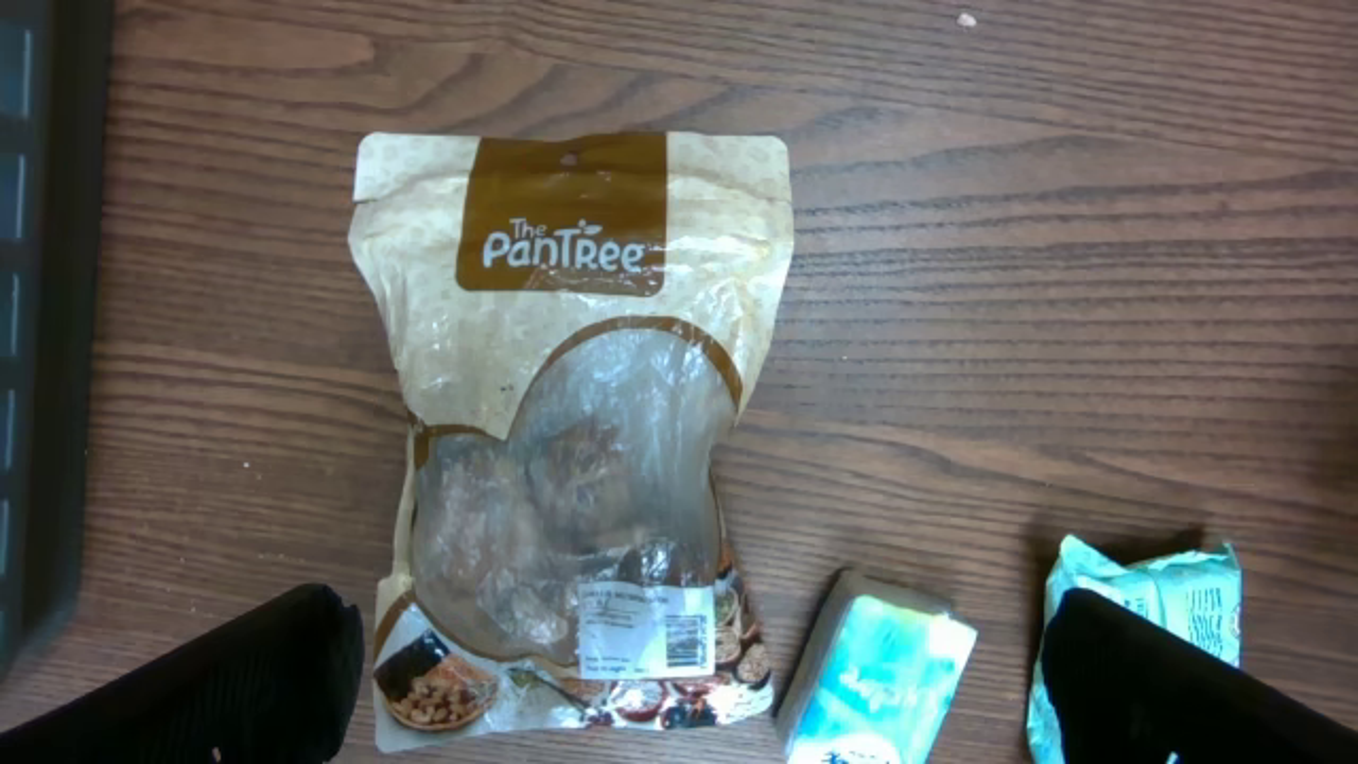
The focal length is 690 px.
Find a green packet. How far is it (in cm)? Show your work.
Pixel: (888, 646)
Edge pixels: (804, 656), (943, 714)
Apparent span = √((943 − 804)² + (714 − 656)²) = 151 px
Real span ≈ 5.6 cm
Depth = focal length × real span / apparent span = 690 × 5.6 / 151 = 25.6 cm
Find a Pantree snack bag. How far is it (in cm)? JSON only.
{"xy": [573, 264], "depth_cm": 23.0}
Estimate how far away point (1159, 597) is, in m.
0.244
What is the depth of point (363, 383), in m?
0.264
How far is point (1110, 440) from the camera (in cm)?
27.2
